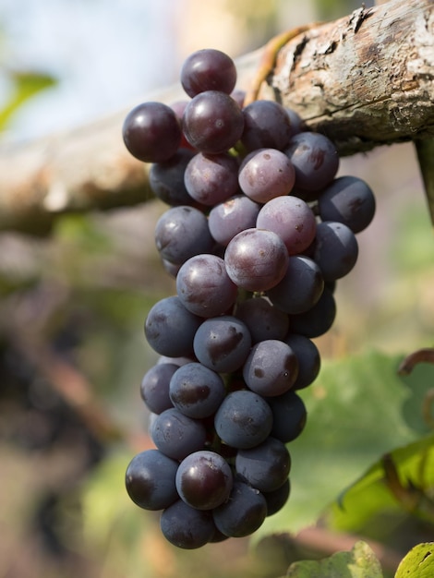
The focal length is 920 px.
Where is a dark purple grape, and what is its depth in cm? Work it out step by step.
Position in the image: (151, 480)
Edges: (148, 450), (156, 509)
Span in the image = sqrt((156 - 148)**2 + (509 - 450)**2) = 60 px
Physical span ~ 1.7 cm
Depth = focal length * physical span / span in the image = 920 * 1.7 / 60 = 26.1 cm
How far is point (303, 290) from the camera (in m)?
0.268
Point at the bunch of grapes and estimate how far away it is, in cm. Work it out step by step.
Position in the image: (234, 297)
Edges: (215, 541), (234, 65)
Span in the image = sqrt((234 - 215)**2 + (541 - 65)**2) = 476 px
Physical span ~ 14.2 cm
Depth = focal length * physical span / span in the image = 920 * 14.2 / 476 = 27.4 cm
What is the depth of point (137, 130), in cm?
28.8
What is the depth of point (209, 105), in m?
0.275
